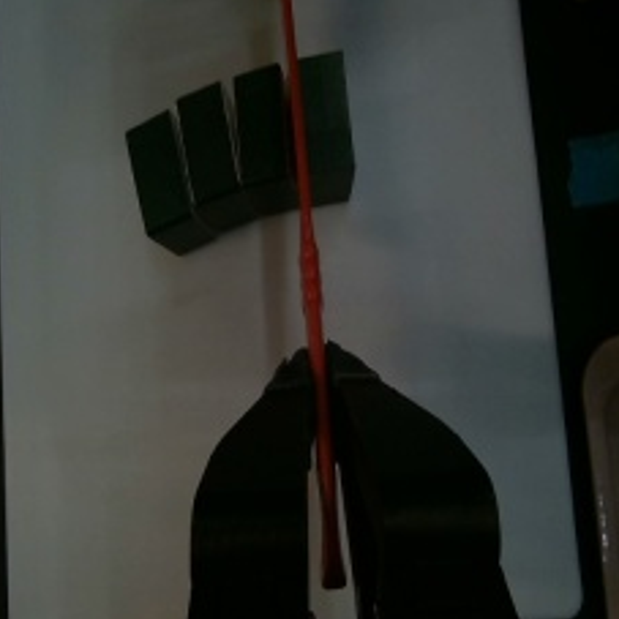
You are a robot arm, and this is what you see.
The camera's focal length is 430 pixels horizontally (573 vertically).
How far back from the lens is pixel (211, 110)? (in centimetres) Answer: 17.2 centimetres or so.
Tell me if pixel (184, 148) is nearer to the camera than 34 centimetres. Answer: Yes.
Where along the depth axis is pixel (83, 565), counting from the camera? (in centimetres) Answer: 20.6 centimetres.
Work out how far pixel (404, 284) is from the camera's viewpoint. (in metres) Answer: I'd estimate 0.200 metres.
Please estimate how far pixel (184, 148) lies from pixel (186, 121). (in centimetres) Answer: They're about 0.8 centimetres apart.
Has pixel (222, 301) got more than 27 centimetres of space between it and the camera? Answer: No.
